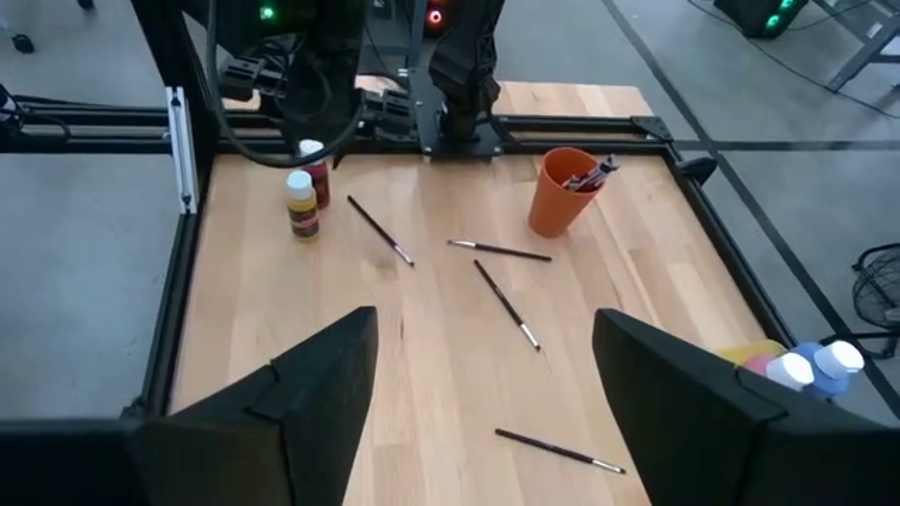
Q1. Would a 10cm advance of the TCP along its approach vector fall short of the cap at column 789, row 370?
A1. yes

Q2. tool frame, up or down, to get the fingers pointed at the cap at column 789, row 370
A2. down

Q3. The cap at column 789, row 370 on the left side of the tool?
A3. no

